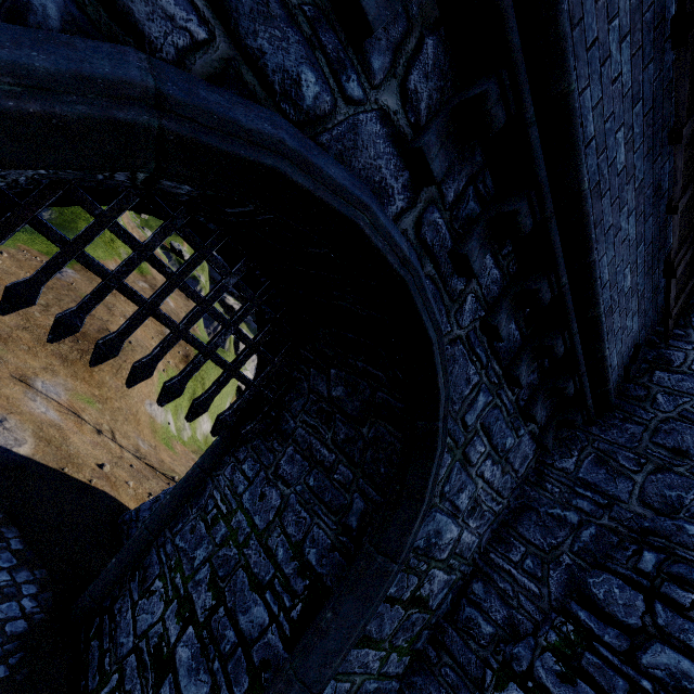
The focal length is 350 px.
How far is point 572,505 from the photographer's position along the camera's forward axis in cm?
539

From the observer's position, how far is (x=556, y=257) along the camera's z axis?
3568 millimetres

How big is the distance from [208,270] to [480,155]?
76955 mm

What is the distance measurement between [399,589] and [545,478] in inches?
123

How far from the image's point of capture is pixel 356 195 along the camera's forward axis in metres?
2.21

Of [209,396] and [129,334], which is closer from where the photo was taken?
[129,334]

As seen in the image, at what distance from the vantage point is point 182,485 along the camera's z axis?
649 centimetres

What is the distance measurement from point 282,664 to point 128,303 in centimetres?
2743

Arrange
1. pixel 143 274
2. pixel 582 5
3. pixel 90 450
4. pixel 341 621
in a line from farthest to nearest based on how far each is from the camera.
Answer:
pixel 143 274, pixel 90 450, pixel 341 621, pixel 582 5

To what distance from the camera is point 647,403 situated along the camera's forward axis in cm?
566

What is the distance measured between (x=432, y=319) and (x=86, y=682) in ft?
24.1

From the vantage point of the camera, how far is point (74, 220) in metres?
29.9

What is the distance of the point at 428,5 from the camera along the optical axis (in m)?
2.41

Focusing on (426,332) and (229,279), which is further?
(229,279)

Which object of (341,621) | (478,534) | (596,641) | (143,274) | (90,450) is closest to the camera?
(341,621)

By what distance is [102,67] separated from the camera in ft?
4.59

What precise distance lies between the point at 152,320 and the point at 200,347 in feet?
83.4

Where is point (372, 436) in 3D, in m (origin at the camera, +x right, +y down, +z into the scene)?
(0.33, 1.14, 4.43)

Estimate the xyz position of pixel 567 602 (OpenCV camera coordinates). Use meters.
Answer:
(3.03, 3.50, 4.76)

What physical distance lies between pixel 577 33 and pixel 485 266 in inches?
73.4

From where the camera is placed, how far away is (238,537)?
17.4ft

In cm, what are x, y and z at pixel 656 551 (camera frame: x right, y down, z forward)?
(403, 266, 451)

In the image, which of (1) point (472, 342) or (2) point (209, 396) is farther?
(2) point (209, 396)
